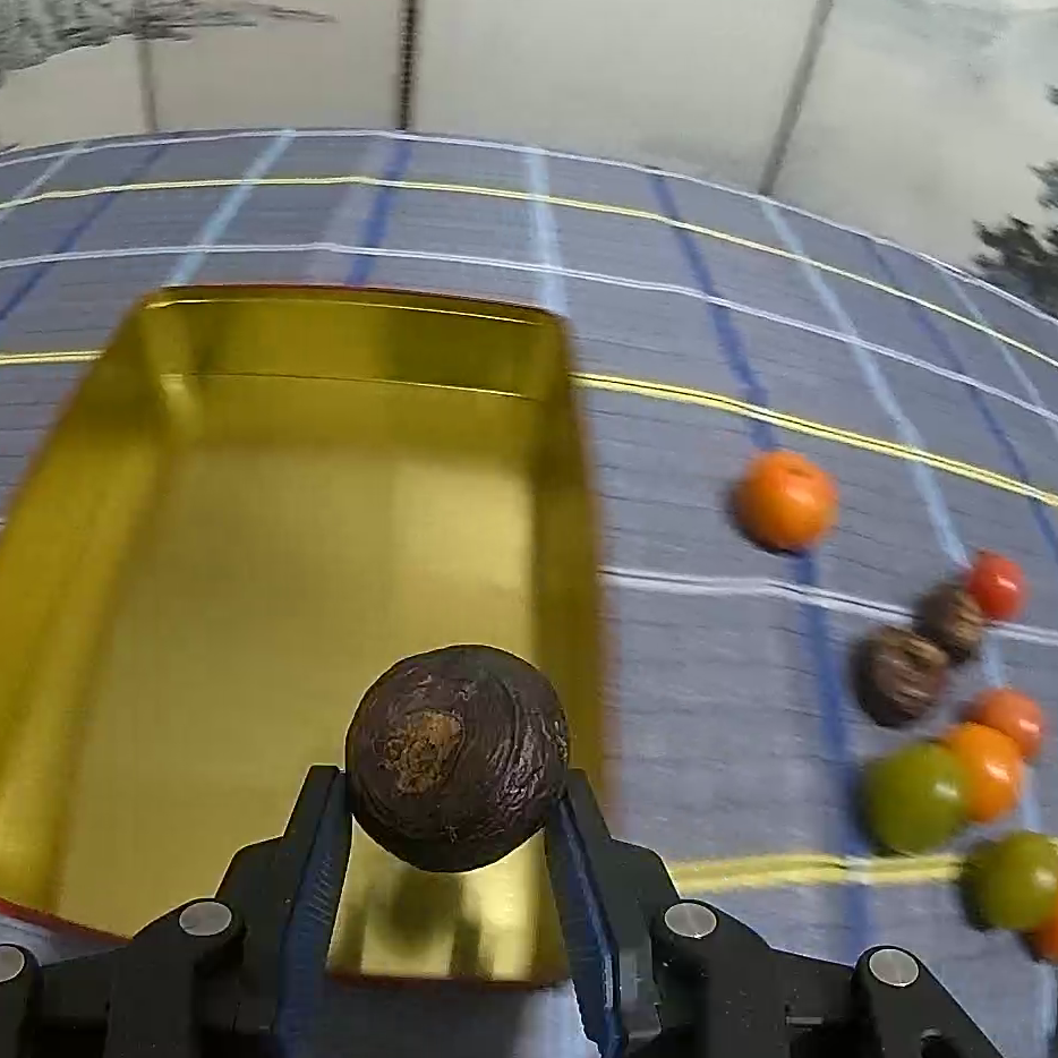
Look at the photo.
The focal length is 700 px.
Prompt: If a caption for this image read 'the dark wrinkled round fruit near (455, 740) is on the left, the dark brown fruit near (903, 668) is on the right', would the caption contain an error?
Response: No.

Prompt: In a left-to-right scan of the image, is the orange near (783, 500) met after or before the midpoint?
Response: After.

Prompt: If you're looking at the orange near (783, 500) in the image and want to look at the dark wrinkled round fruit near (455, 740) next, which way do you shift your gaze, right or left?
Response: Left.

